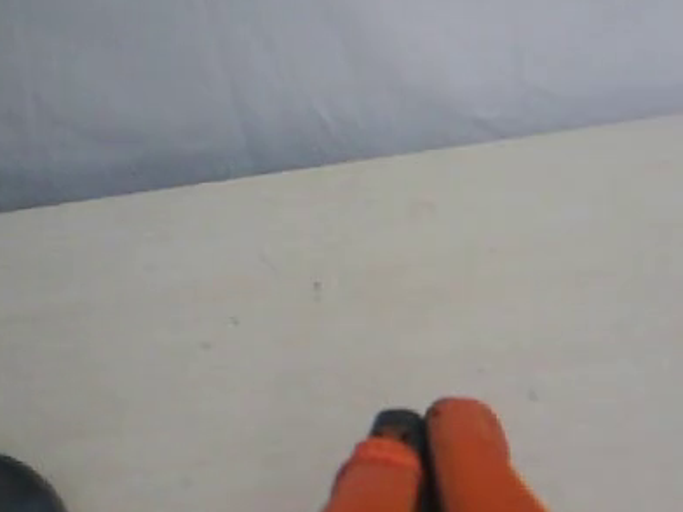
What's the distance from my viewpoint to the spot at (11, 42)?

The depth is 702 millimetres.

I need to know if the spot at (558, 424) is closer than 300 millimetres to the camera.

Nope.

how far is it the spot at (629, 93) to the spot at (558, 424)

374 millimetres

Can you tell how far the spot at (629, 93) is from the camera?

It's roughly 713 millimetres from the lens.

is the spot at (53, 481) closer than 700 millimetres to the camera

Yep.

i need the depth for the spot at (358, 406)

Approximately 483 millimetres.

